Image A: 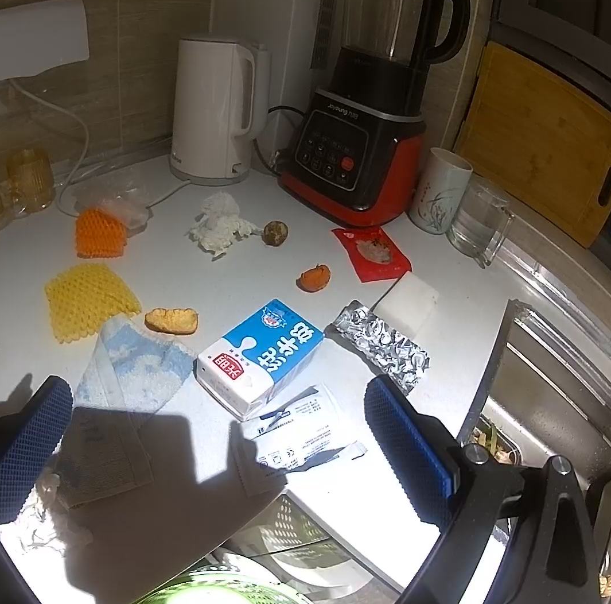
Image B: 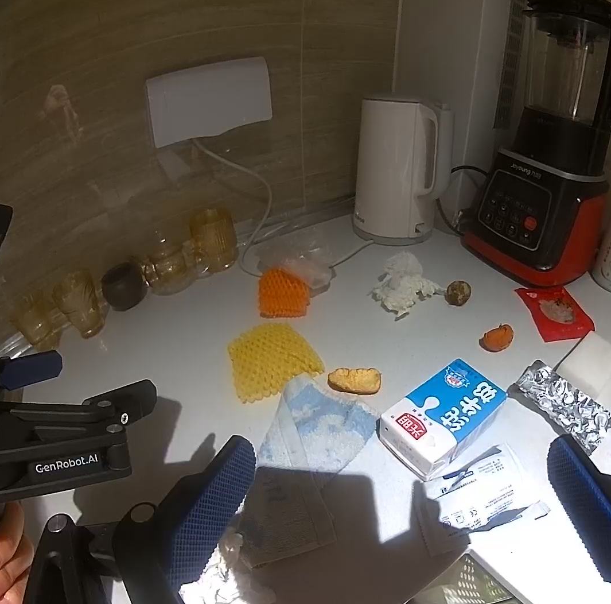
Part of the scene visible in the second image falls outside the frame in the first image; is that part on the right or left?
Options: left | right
left
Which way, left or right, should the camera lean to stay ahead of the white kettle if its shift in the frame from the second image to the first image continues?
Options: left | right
left
